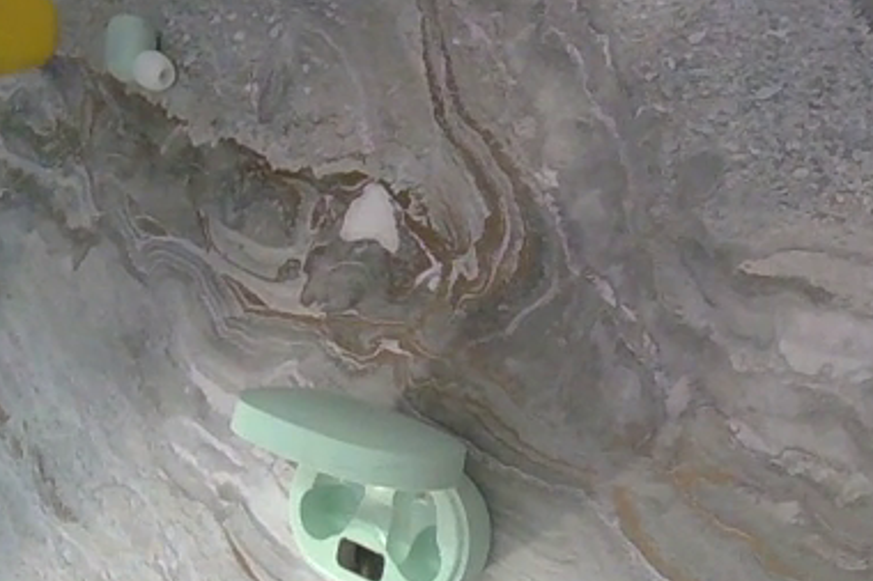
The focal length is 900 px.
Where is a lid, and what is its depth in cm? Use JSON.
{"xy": [325, 430], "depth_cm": 19.7}
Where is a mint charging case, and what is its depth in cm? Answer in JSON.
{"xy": [391, 522], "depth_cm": 22.7}
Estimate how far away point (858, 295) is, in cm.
19.2
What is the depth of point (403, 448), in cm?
19.7
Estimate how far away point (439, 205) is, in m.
0.243
